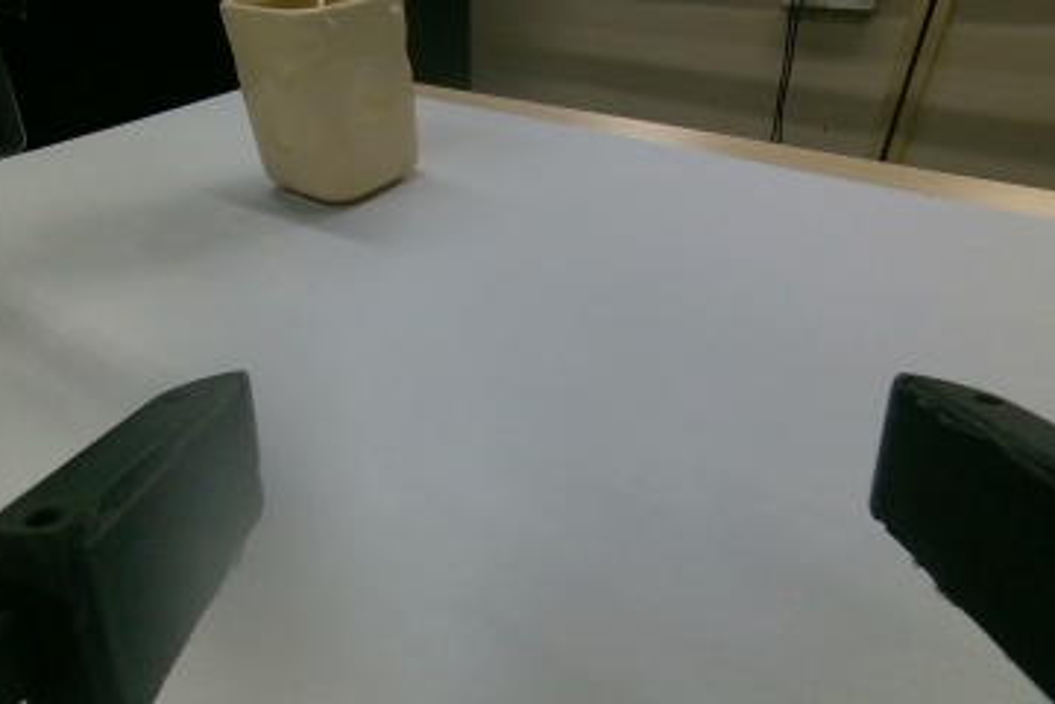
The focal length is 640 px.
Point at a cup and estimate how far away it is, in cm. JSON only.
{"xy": [317, 51], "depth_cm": 33.1}
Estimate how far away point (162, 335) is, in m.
0.285
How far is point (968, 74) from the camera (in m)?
1.170
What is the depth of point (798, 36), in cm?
126.6
